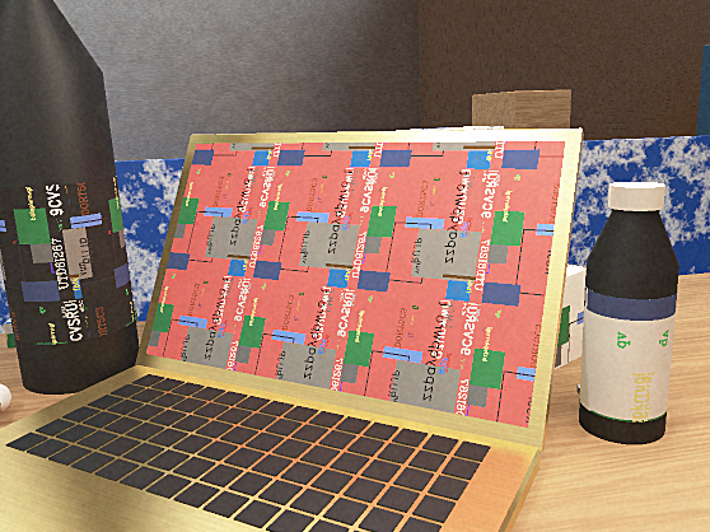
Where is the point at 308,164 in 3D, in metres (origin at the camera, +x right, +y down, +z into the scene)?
(-0.034, -0.075, 0.468)

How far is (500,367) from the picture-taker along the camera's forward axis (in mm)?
369

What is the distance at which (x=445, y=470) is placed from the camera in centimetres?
33.0

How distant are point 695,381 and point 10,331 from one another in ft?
1.880

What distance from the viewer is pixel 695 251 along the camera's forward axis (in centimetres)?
108.3

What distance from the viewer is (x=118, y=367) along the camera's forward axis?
19.58 inches

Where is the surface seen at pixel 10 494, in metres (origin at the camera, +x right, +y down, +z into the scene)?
(-0.178, 0.118, 0.333)

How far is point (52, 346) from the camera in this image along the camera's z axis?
18.53 inches

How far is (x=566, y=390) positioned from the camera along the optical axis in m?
0.444

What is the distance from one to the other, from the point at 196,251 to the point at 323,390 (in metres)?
0.160

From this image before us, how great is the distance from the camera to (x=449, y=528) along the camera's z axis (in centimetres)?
28.6

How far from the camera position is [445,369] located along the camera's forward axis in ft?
1.258

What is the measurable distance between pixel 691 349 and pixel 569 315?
0.119m

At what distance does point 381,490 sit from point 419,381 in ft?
0.289

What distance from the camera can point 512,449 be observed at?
348mm

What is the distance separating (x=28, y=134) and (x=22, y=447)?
0.673 ft

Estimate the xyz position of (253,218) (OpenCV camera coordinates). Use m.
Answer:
(-0.076, -0.036, 0.479)

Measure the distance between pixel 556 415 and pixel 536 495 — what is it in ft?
0.307
